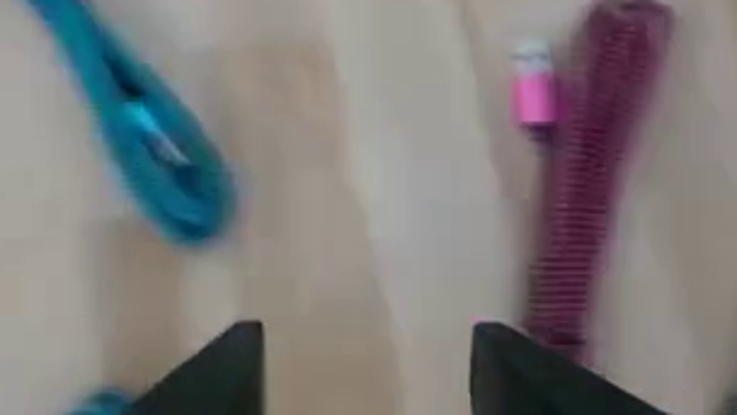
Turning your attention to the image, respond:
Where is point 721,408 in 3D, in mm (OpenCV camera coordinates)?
(109, 63, 253)

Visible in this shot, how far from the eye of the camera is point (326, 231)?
0.792 ft

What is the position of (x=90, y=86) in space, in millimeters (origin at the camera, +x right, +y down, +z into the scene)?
(-84, -37, 231)

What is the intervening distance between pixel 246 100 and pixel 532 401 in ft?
0.578

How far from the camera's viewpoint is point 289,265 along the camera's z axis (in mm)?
238

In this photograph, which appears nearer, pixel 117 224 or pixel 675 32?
pixel 117 224

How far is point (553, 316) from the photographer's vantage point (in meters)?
0.245

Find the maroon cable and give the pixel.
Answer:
(585, 188)

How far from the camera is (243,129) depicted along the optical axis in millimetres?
242

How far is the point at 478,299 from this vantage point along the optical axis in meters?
0.246

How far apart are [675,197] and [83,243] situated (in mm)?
187

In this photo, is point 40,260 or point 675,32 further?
point 675,32

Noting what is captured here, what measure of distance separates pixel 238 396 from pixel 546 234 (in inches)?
7.08

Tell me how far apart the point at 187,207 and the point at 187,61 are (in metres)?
0.046

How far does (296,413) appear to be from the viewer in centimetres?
23.2

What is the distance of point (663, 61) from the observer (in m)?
0.267

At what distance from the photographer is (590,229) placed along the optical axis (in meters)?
0.252

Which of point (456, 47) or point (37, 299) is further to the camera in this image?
point (456, 47)
